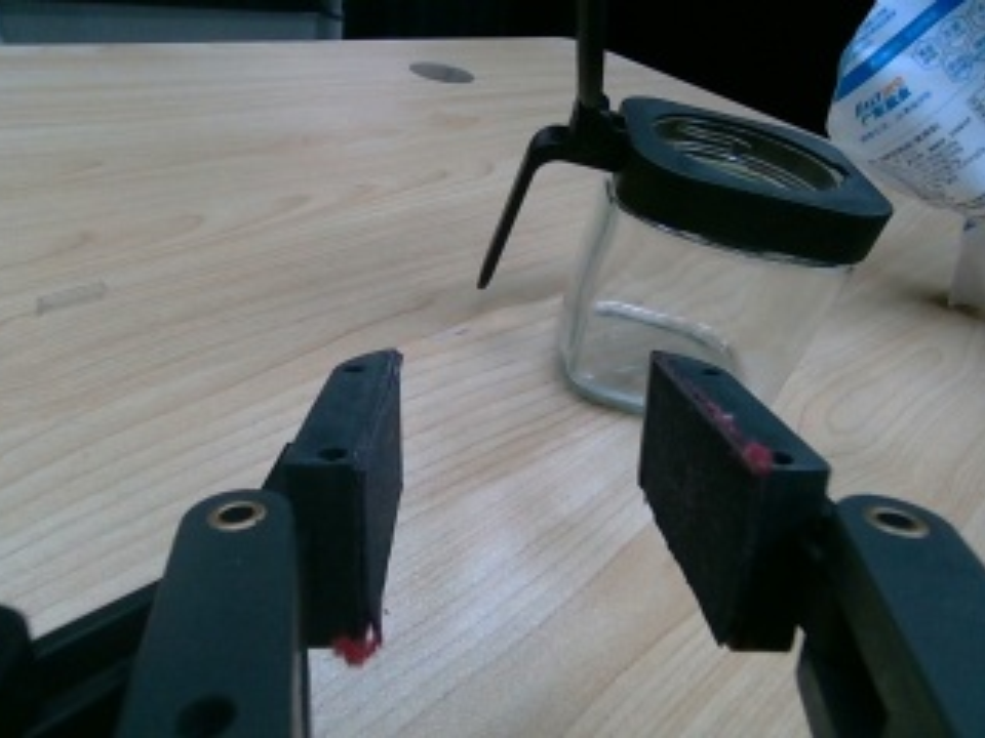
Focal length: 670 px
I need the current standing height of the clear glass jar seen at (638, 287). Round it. 6 cm
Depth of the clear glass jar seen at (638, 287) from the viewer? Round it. 20 cm
